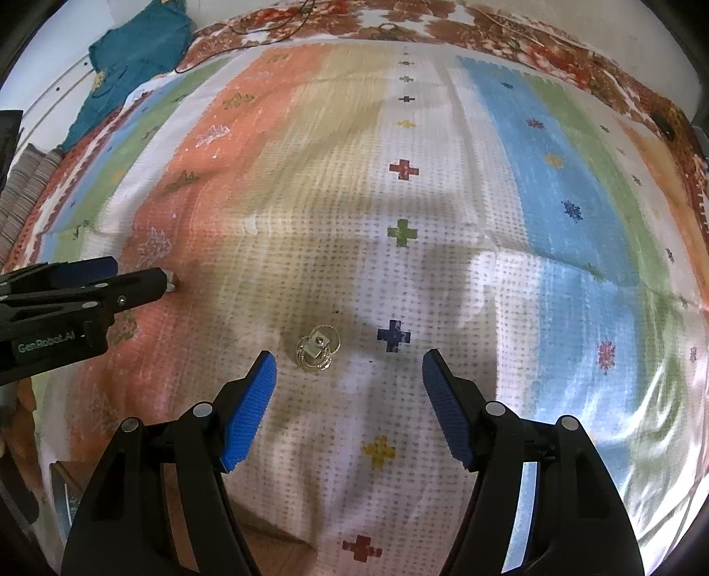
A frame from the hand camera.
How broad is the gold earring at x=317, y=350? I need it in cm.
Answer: In reality, the gold earring at x=317, y=350 is 1.8 centimeters wide.
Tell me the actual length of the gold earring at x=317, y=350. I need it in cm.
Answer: The span of the gold earring at x=317, y=350 along its longest direction is 2.6 centimeters.
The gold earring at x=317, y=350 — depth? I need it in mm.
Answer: The gold earring at x=317, y=350 lies at roughly 129 millimeters from the camera.
